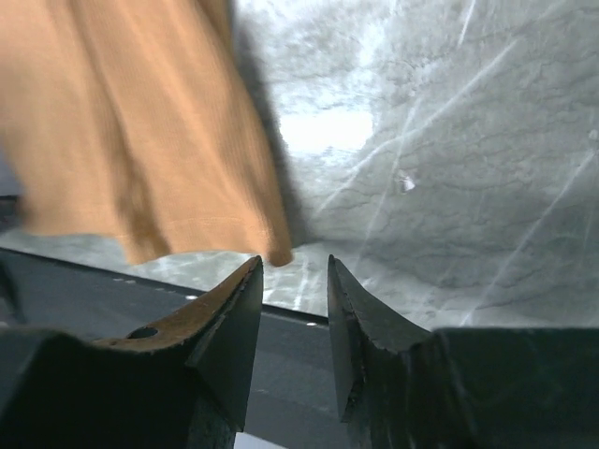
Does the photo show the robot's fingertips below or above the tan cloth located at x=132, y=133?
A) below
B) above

A)

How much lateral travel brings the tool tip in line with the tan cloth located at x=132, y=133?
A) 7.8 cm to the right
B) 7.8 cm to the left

B)

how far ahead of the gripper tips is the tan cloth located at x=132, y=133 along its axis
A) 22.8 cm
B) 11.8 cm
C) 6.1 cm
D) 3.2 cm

C)

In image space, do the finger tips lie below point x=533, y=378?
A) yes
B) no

B)

